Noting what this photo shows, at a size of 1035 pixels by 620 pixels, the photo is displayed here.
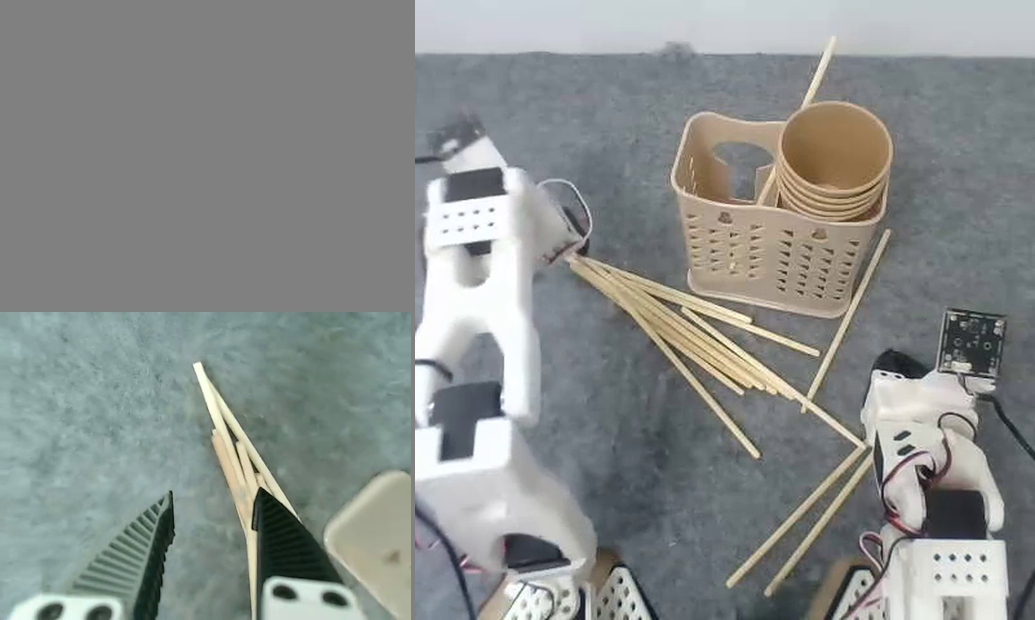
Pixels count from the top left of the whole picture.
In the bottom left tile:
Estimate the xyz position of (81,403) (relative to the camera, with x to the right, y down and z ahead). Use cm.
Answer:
(-6.7, -3.4, 16.6)

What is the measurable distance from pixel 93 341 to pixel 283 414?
0.382 feet

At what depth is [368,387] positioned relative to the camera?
0.180 meters

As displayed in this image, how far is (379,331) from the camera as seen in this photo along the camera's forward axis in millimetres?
172

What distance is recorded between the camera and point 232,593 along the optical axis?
196mm

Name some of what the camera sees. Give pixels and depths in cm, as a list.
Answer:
- grey mat (84, 408): 16.7 cm
- basket (379, 531): 18.7 cm

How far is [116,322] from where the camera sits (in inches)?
6.22

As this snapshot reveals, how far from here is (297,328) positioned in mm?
168

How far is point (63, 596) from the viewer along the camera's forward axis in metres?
0.074

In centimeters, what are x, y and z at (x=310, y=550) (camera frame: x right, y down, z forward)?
(3.5, 2.8, 9.3)

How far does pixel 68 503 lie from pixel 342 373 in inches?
7.18

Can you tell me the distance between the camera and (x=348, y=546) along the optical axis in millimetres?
188

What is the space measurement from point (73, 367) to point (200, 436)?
8.1 cm

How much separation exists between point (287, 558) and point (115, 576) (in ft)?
0.169

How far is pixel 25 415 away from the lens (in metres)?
0.163
